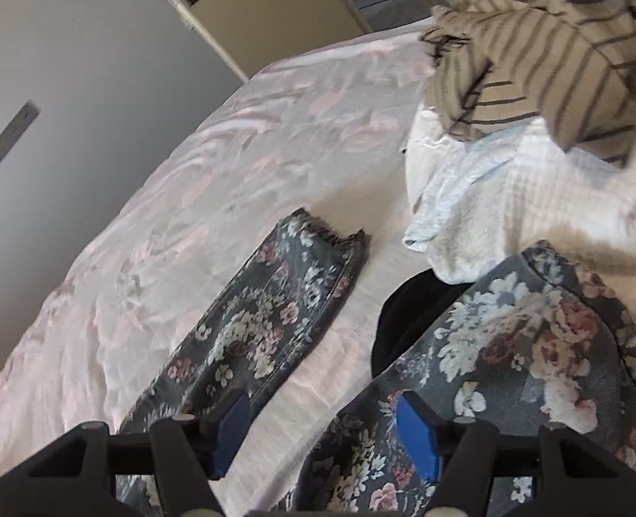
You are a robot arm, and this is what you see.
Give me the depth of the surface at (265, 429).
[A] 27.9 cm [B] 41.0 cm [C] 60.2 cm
A
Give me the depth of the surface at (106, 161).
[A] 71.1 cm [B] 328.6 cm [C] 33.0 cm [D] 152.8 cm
D
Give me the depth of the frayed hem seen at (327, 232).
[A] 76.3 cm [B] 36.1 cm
B
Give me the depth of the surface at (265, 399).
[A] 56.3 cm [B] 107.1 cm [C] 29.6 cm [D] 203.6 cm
C
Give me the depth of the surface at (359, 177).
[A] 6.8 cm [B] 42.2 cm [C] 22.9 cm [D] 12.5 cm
B
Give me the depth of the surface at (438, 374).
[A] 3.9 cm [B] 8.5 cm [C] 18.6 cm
C
